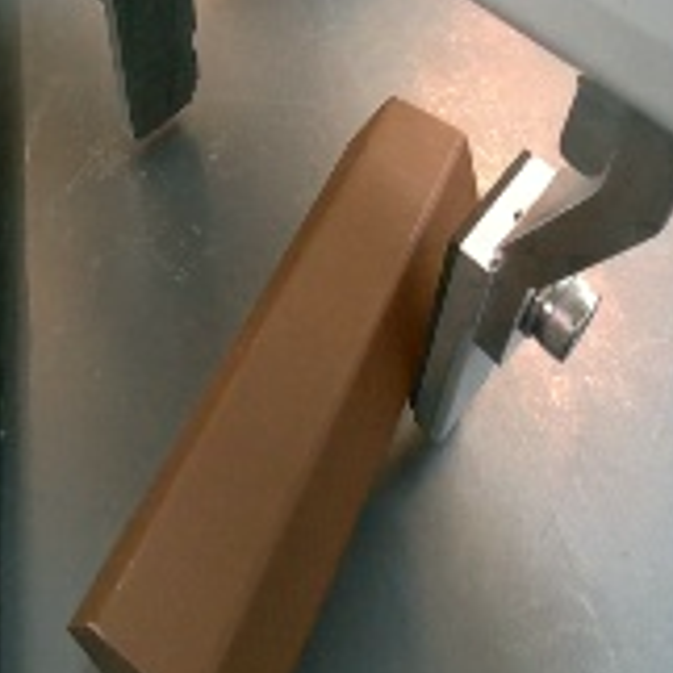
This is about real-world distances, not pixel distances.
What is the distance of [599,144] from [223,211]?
0.303ft

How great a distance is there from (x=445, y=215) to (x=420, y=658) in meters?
0.069

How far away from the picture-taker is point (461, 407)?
140mm

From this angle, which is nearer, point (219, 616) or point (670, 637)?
point (219, 616)

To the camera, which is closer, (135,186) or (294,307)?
(294,307)

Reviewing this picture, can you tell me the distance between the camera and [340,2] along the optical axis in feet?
0.671

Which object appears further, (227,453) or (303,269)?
(303,269)

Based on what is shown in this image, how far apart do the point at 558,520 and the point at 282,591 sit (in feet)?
0.211

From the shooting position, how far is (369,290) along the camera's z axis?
12.8 centimetres

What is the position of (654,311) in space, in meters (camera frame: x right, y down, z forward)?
(0.074, -0.004, 0.162)

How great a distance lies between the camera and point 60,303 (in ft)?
0.466

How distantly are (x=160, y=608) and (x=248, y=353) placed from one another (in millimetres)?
38

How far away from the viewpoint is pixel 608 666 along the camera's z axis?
0.122 m

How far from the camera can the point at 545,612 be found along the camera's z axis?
0.126m

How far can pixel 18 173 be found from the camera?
158 mm

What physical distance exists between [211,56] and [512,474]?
0.391 ft

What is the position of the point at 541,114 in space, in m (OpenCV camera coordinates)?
(0.056, -0.046, 0.191)

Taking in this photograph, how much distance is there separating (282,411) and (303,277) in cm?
2.9

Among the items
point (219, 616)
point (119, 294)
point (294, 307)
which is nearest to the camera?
point (219, 616)

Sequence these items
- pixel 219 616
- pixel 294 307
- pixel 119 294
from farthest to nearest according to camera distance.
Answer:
pixel 119 294
pixel 294 307
pixel 219 616

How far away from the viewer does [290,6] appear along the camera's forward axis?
0.658 feet

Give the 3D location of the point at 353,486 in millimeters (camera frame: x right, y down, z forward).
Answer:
(3, 19, 112)

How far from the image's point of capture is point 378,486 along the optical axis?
132mm
